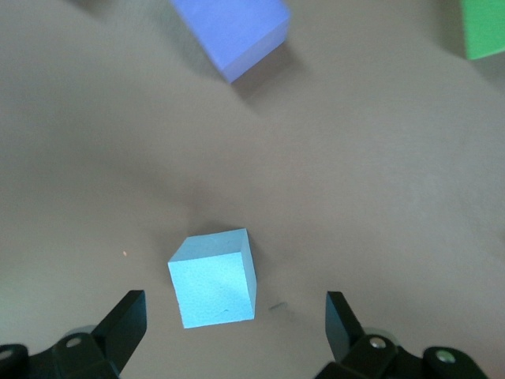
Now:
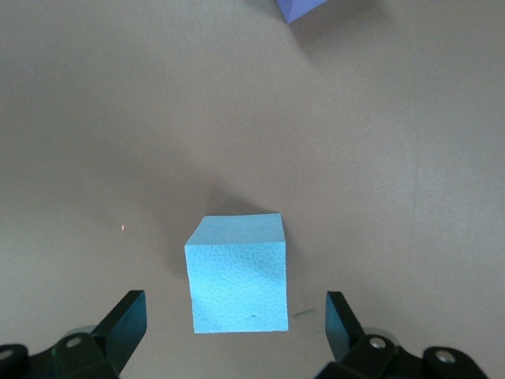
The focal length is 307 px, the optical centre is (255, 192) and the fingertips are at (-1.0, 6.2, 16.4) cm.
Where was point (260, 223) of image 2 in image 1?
[228, 238]
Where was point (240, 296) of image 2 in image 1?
[214, 296]
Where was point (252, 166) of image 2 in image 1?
[219, 193]
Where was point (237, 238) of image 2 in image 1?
[207, 253]
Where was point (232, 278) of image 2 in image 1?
[206, 283]
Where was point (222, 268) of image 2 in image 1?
[198, 277]
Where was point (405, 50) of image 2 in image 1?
[325, 92]
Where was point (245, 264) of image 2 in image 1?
[214, 272]
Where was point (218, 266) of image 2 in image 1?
[194, 275]
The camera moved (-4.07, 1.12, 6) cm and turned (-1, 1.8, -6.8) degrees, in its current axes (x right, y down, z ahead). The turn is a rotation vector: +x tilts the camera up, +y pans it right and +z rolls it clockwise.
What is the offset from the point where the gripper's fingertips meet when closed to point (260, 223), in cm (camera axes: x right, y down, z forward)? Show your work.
In image 1: (228, 238)
Lens distortion: small
Without the rotation = (228, 238) rotated by (1, -1.8, 6.8) degrees = (213, 229)
Disparity in x = 213 − 260 = -47 px
Pixels from centre = 213 − 255 = -42 px
Depth = (focal length × move right − pixels from centre × move ahead) ÷ disparity = (307 × (-4.07) − (-42) × 6) ÷ (-47) = (-1249.49 − (-252)) ÷ (-47) = -997.49 ÷ (-47) = 21.2 cm
Right of the camera = (x − centre x) × depth ÷ focal length = (260 − 255) × 21.2 ÷ 307 = 0.3 cm
Down from the camera = (y − centre y) × depth ÷ focal length = (223 − 192) × 21.2 ÷ 307 = 2.1 cm
Offset = (right, down, depth) − fingertips = (0.3, 2.1, 21.2) − (-1.0, 6.2, 16.4) = (1.3, -4.1, 4.8) cm
Between the fingers? no
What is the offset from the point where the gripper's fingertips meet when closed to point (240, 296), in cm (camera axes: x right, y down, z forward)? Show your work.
In image 1: (214, 296)
Lens distortion: small
Without the rotation = (214, 296) rotated by (1, -1.8, 6.8) degrees = (193, 284)
Disparity in x = 193 − 240 = -47 px
Pixels from centre = 193 − 255 = -62 px
Depth = (focal length × move right − pixels from centre × move ahead) ÷ disparity = (307 × (-4.07) − (-62) × 6) ÷ (-47) = (-1249.49 − (-372)) ÷ (-47) = -877.49 ÷ (-47) = 18.7 cm
Right of the camera = (x − centre x) × depth ÷ focal length = (240 − 255) × 18.7 ÷ 307 = -0.9 cm
Down from the camera = (y − centre y) × depth ÷ focal length = (296 − 192) × 18.7 ÷ 307 = 6.3 cm
Offset = (right, down, depth) − fingertips = (-0.9, 6.3, 18.7) − (-1.0, 6.2, 16.4) = (0.1, 0.1, 2.3) cm
Between the fingers? no
